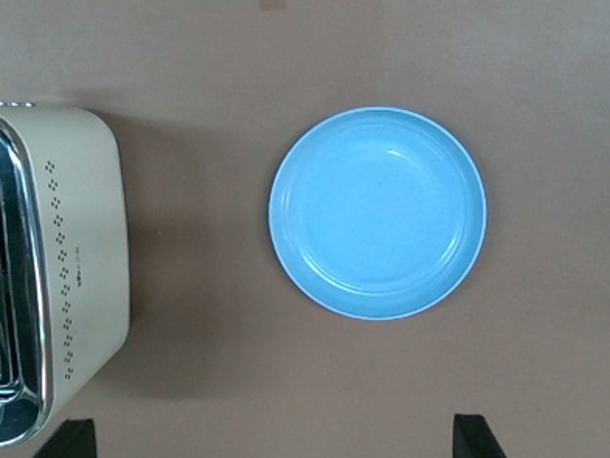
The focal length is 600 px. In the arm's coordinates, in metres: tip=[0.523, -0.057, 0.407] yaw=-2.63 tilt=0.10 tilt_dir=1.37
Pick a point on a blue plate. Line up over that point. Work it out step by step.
Blue plate: at (379, 210)
Spot straight below the gripper: (333, 197)
Offset right in the picture ≈ 0.043 m
Offset up in the picture ≈ -0.013 m
Picture right, in the arm's axes = (cos(yaw), sin(yaw)) = (cos(-2.63), sin(-2.63)) = (-0.872, -0.490)
Picture up, in the arm's axes = (-sin(yaw), cos(yaw)) = (0.490, -0.872)
Move = offset right × picture right + offset up × picture up = 0.043 × (-0.872, -0.490) + (-0.013) × (0.490, -0.872) = (-0.044, -0.010) m
Goal = tip + move = (0.523, -0.057) + (-0.044, -0.010) = (0.479, -0.067) m
Length of the move = √((-0.044)² + (-0.010)²) = 0.045 m
Lined up before moving (within 0.02 m)? 0.045 ≥ 0.02, so no
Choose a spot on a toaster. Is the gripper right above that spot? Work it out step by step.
Toaster: at (10, 185)
Spot straight below the gripper: (333, 197)
Offset right in the picture ≈ -0.210 m
Offset up in the picture ≈ 0.036 m
Picture right, in the arm's axes = (cos(yaw), sin(yaw)) = (cos(-2.63), sin(-2.63)) = (-0.872, -0.490)
Picture up, in the arm's axes = (-sin(yaw), cos(yaw)) = (0.490, -0.872)
Move = offset right × picture right + offset up × picture up = -0.210 × (-0.872, -0.490) + 0.036 × (0.490, -0.872) = (0.201, 0.072) m
Goal = tip + move = (0.523, -0.057) + (0.201, 0.072) = (0.724, 0.015) m
Length of the move = √(0.201² + 0.072²) = 0.214 m
Lined up (within 0.02 m)? 0.214 ≥ 0.02, so no
